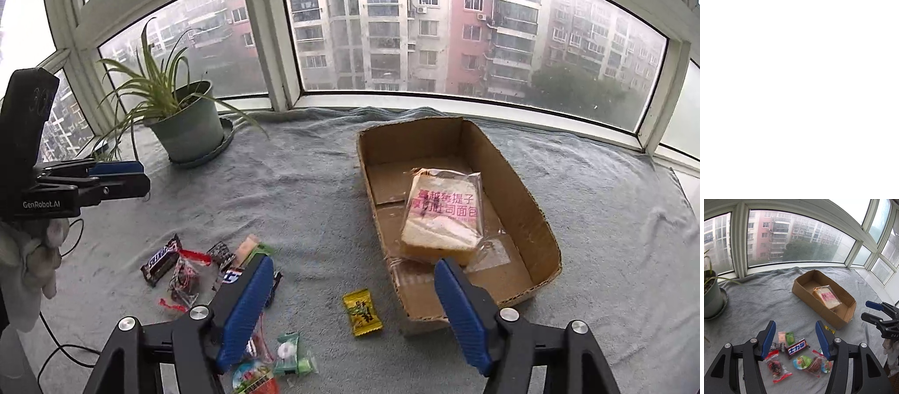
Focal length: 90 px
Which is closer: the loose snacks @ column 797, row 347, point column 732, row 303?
the loose snacks @ column 797, row 347
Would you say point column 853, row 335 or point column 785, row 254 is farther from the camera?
point column 785, row 254
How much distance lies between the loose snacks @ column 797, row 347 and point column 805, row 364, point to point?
5.4 cm
